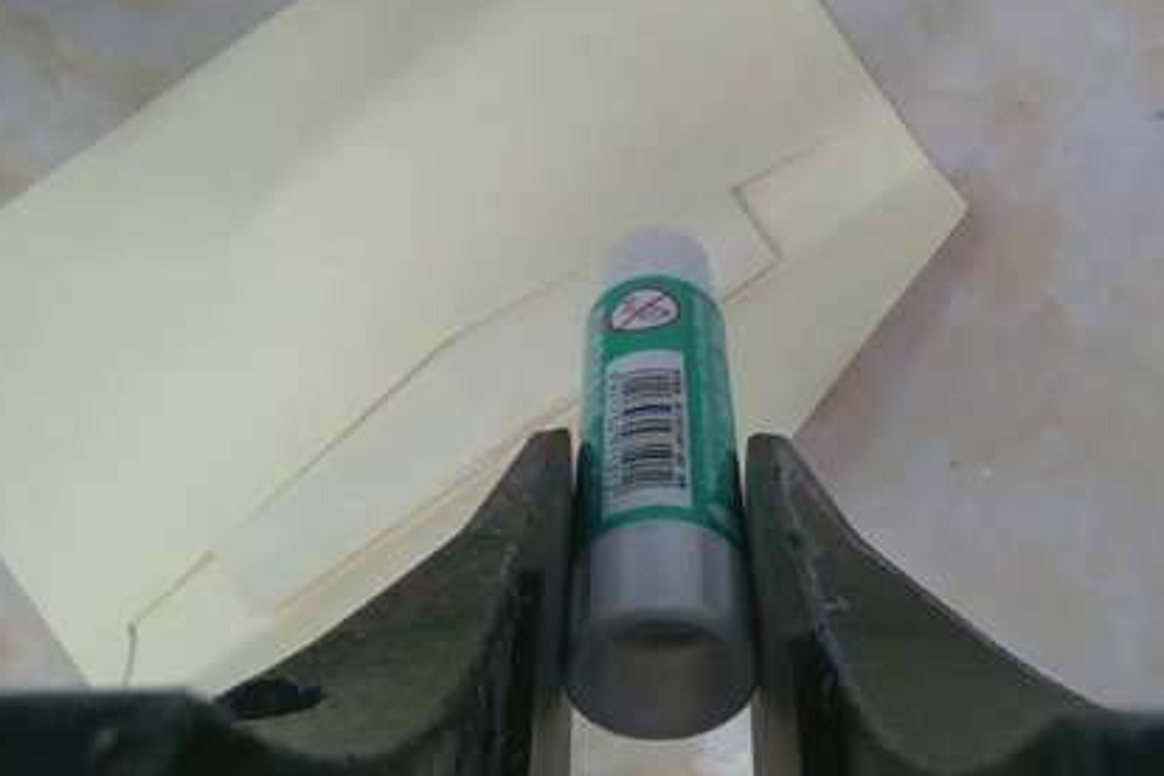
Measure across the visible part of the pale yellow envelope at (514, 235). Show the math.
True size ≈ 22.0 cm
Edge pixels: (20, 578), (829, 17)
Size in the image = sqrt((829 - 20)^2 + (578 - 17)^2) = 984 px
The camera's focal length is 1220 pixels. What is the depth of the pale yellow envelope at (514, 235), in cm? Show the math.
Depth = focal length * true size / size in the image = 1220 * 22.0 / 984 = 27.3 cm
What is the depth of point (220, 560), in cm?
27.0
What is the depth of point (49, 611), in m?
0.270
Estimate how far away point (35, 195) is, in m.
0.272
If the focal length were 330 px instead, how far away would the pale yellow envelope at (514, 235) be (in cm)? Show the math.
Depth = focal length * true size / size in the image = 330 * 22.0 / 984 = 7.4 cm
